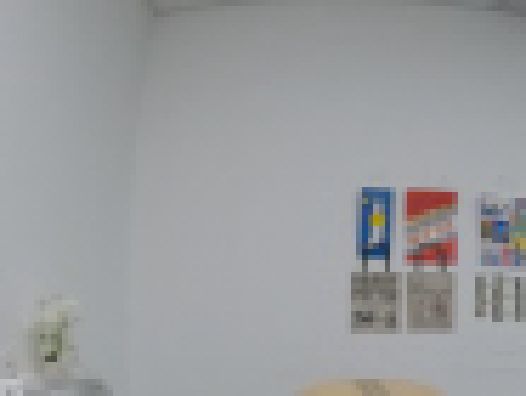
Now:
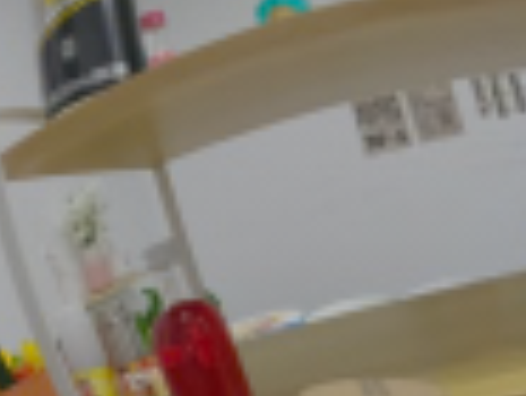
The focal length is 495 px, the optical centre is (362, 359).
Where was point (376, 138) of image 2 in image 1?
[364, 315]
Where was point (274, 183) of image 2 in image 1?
[252, 331]
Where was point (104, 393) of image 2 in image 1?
out of view
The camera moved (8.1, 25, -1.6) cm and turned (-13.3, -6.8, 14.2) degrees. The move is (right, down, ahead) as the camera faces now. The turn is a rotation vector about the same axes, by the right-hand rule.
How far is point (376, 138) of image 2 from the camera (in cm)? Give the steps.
Same point in image 1: (364, 315)
Lens distortion: too large to triangulate
Depth by eye ≈ 184.1 cm
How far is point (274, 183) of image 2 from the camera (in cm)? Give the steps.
Same point in image 1: (252, 331)
Lens distortion: too large to triangulate
Depth by eye ≈ 191.5 cm
